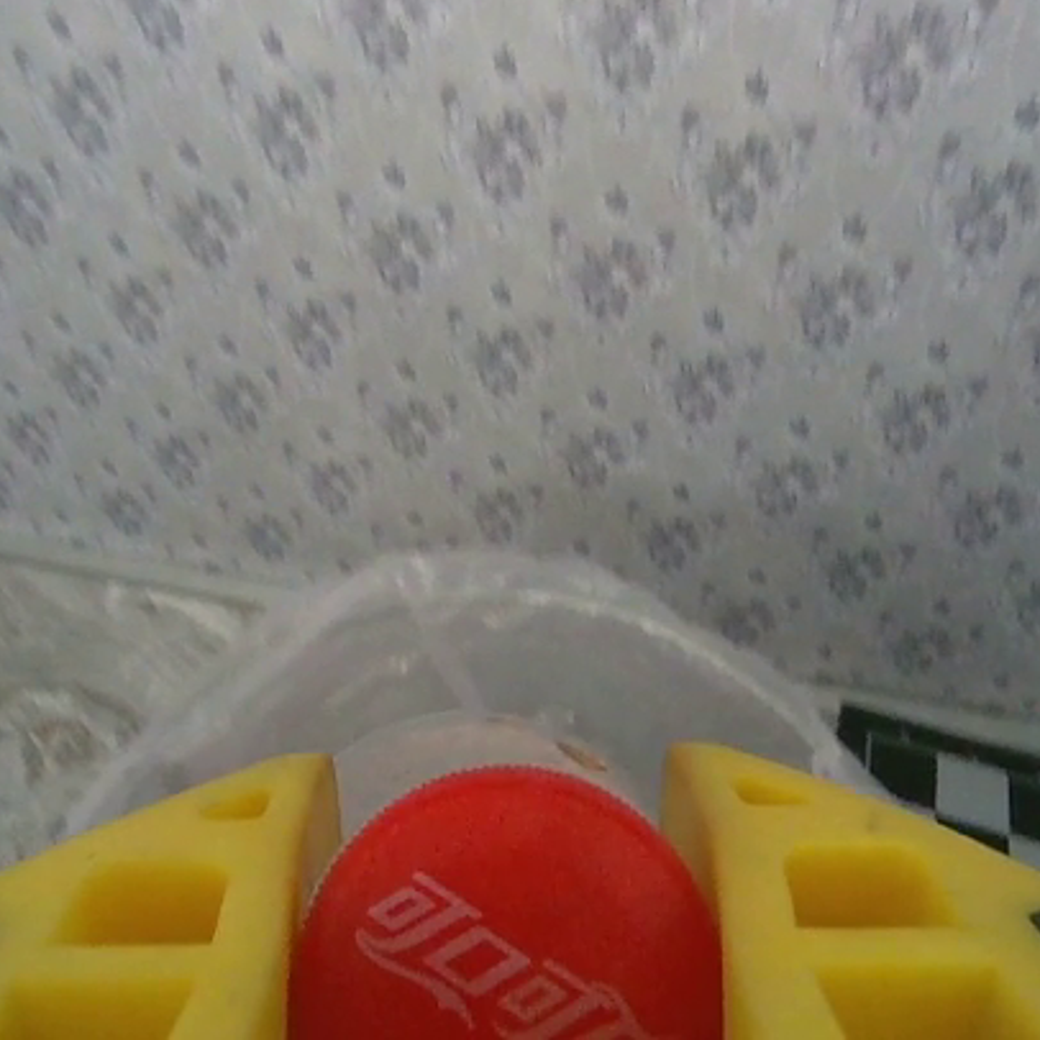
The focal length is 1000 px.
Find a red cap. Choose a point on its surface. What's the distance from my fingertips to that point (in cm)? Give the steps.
Where the fingertips would meet: at (501, 805), depth ≈ 9.3 cm
Red cap: at (513, 905), depth ≈ 6.9 cm
Ahead = object depth - fingertip depth = 6.9 - 9.3 = -2.4 cm
Right of the fingertips ≈ 0.1 cm
Down from the fingertips ≈ -0.2 cm
Straight-line distance = sqrt(ahead^2 + right^2 + down^2) = sqrt((-2.4)^2 + 0.1^2 + (-0.2)^2) = 2.4 cm
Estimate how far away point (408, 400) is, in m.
0.622
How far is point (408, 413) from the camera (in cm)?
62.9
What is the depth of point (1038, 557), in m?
0.593
